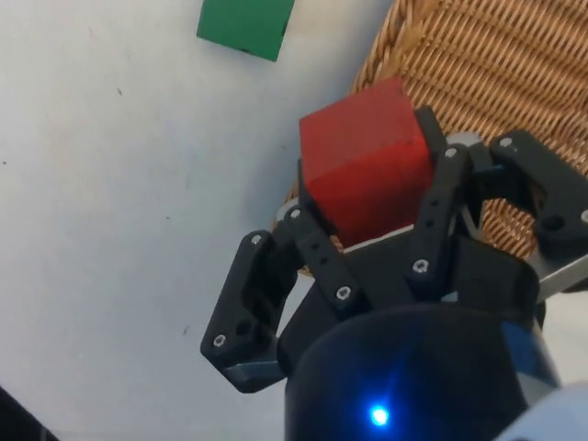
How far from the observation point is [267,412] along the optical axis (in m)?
0.637

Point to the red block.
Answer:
(367, 165)

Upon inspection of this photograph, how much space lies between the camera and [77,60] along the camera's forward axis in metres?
0.382

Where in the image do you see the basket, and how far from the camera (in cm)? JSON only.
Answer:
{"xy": [496, 83], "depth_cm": 38.4}

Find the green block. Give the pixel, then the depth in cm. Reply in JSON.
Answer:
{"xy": [243, 25], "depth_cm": 32.2}

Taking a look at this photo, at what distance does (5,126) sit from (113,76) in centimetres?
9.4

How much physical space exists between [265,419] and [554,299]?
1.104 feet

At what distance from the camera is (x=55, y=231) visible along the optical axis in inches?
18.60

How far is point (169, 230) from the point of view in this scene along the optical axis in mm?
474

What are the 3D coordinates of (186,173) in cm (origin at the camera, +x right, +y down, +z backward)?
(-8.6, -4.5, -43.9)

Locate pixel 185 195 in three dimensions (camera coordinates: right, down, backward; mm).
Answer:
(-90, -29, -452)

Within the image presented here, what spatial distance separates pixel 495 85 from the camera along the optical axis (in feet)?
1.266

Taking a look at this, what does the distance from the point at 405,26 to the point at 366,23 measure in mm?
66

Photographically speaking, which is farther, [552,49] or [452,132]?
[452,132]

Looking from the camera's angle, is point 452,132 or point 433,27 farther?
point 452,132

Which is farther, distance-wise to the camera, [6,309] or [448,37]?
[6,309]

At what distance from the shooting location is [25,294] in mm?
517

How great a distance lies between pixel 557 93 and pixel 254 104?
0.691 feet

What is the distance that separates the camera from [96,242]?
1.575 feet

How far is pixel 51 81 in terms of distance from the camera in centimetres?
39.1
